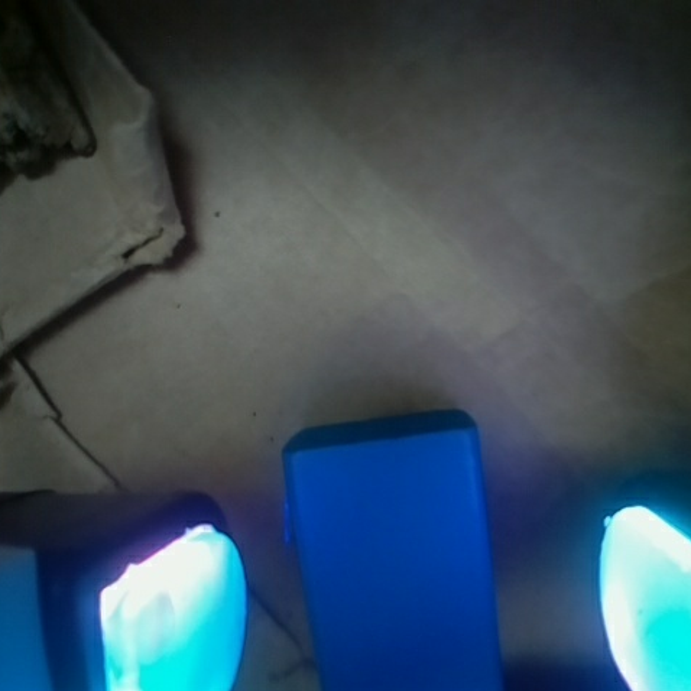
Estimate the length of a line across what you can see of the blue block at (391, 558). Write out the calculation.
True size: about 2.8 cm
Edges: (302, 568), (489, 549)
Size in the image = sqrt((489 - 302)^2 + (568 - 549)^2) = 188 px
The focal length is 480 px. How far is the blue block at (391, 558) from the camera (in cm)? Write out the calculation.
Depth = focal length * true size / size in the image = 480 * 2.8 / 188 = 7.1 cm
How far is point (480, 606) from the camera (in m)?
0.072
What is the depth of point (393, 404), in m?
0.083
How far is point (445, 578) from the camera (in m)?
0.071
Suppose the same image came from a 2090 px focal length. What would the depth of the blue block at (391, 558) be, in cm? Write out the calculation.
Depth = focal length * true size / size in the image = 2090 * 2.8 / 188 = 31.1 cm
